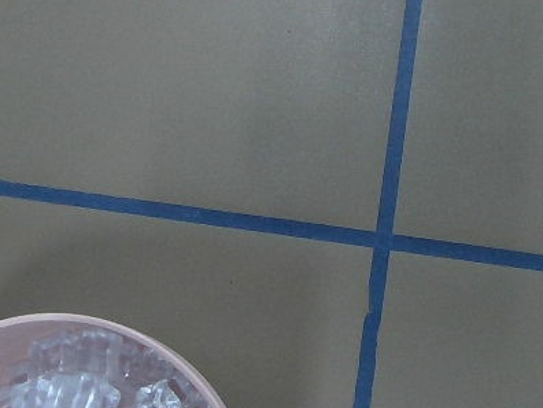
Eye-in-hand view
**Question:** Estimate the true distance between the point at (107, 118) and the point at (191, 228). I need it in centimeters. No need to be exact.
**Answer:** 9

**Question:** What distance is the point at (191, 228) from the camera at? I need it in centimeters. No need to be exact.
**Answer:** 41

**Question:** How far away does the point at (320, 87) sit from the point where this was shot? I need it in centimeters. No need to be exact.
**Answer:** 40

**Question:** How far from the camera would you say the point at (180, 151) is? I need it in centimeters. No need to be exact.
**Answer:** 41

**Question:** How far from the camera would you say the point at (440, 102) is? I need it in centimeters. No need to be exact.
**Answer:** 39

**Question:** Using depth, how far is the point at (320, 87) from the point at (348, 276)? I need it in centimeters. No need to be exact.
**Answer:** 12

**Question:** Tell me the distance from the viewpoint to the point at (107, 118). I need it in centimeters. No need to be exact.
**Answer:** 42

**Question:** What is the distance between the camera and the point at (155, 302)? I need it in centimeters. No need to be exact.
**Answer:** 40

